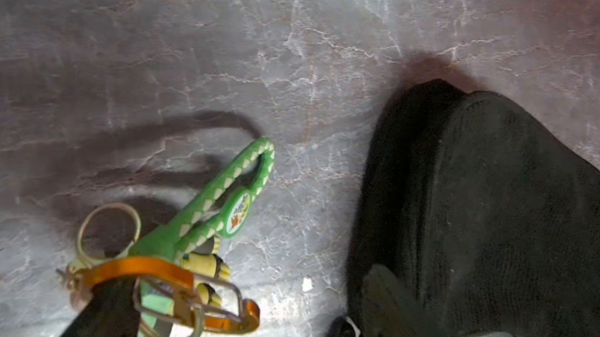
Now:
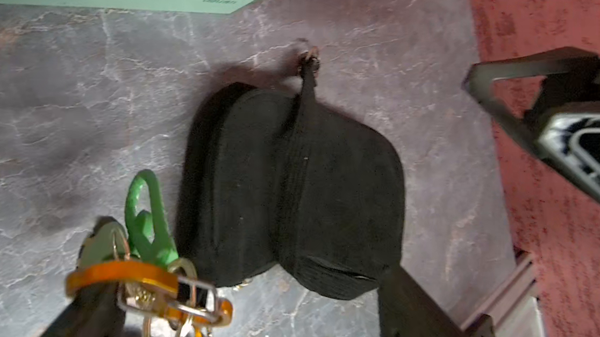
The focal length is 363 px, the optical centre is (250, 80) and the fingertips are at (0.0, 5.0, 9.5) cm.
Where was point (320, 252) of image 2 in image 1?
[533, 332]
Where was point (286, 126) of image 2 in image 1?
[505, 149]
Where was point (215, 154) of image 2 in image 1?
[428, 174]
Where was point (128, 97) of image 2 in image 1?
[310, 79]
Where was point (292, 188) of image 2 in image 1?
[506, 235]
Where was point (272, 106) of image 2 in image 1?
[497, 119]
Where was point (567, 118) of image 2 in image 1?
out of view
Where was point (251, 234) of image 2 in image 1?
[457, 294]
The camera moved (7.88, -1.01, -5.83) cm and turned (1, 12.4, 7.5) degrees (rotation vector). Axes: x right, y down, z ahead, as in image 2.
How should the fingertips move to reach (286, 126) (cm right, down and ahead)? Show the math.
Match in image 1: (505, 149)
Lens distortion: small
Without the rotation = (505, 149) rotated by (-1, -12.4, -7.5) degrees = (408, 122)
Parallax in x = 408 - 286 = 122 px
Pixels from centre = 408 - 250 = 158 px
Depth = (focal length * move right - pixels from centre * move ahead) / parallax = (363 * 7.88 - 158 * (-5.83)) / 122 = (2860.44 - (-921.14)) / 122 = 3781.58 / 122 = 31.0 cm
Right of the camera ≈ 3.0 cm
Down from the camera ≈ 3.7 cm
Offset = (right, down, depth) - fingertips = (3.0, 3.7, 31.0) - (0.0, 5.0, 9.5) = (3.0, -1.3, 21.5) cm
Is that point where the fingertips would close? no
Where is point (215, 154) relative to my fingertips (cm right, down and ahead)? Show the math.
Match in image 1: (428, 174)
Lens distortion: small
Without the rotation = (428, 174) rotated by (-1, -12.4, -7.5) degrees = (349, 156)
Parallax in x = 349 - 215 = 134 px
Pixels from centre = 349 - 250 = 99 px
Depth = (focal length * move right - pixels from centre * move ahead) / parallax = (363 * 7.88 - 99 * (-5.83)) / 134 = (2860.44 - (-577.17)) / 134 = 3437.61 / 134 = 25.7 cm
Right of the camera ≈ -2.5 cm
Down from the camera ≈ 4.9 cm
Offset = (right, down, depth) - fingertips = (-2.5, 4.9, 25.7) - (0.0, 5.0, 9.5) = (-2.5, -0.1, 16.2) cm
Is that point where the fingertips would close? no
